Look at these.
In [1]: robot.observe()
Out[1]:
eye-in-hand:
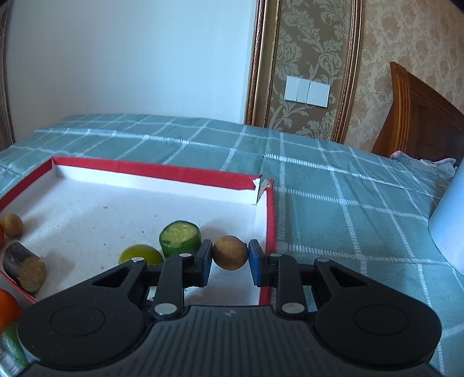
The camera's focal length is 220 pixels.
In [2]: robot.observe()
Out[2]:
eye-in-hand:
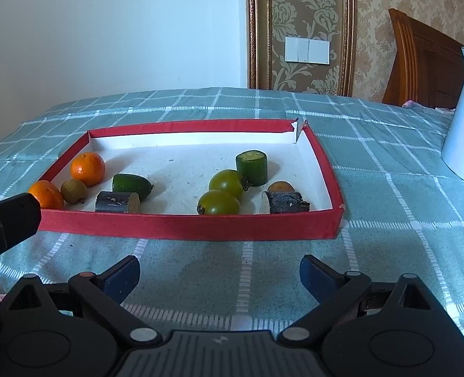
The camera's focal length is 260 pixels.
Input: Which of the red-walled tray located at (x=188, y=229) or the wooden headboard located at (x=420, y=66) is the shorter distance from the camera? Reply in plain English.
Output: Of the wooden headboard located at (x=420, y=66) and the red-walled tray located at (x=188, y=229), the one nearer the lens is the red-walled tray.
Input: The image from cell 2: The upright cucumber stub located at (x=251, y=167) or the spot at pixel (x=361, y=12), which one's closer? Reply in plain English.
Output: For the spot at pixel (x=361, y=12) versus the upright cucumber stub located at (x=251, y=167), closer to the camera is the upright cucumber stub located at (x=251, y=167).
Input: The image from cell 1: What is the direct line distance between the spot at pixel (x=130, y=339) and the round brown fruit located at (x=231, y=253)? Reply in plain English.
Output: Between the spot at pixel (x=130, y=339) and the round brown fruit located at (x=231, y=253), the distance is 88 millimeters.
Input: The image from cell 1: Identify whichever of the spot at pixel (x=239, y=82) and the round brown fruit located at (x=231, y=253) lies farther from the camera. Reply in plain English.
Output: Out of the spot at pixel (x=239, y=82) and the round brown fruit located at (x=231, y=253), the one further from the camera is the spot at pixel (x=239, y=82).
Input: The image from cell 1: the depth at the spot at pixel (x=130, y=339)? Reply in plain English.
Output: By my estimate, the spot at pixel (x=130, y=339) is 41 millimeters from the camera.
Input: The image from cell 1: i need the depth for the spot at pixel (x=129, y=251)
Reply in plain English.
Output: The spot at pixel (x=129, y=251) appears at a camera distance of 139 millimeters.
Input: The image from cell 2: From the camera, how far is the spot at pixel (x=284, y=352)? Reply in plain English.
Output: In camera coordinates, the spot at pixel (x=284, y=352) has a depth of 49 millimeters.
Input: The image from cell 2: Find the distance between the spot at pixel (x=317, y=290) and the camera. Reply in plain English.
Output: The image puts the spot at pixel (x=317, y=290) at a depth of 105 millimeters.
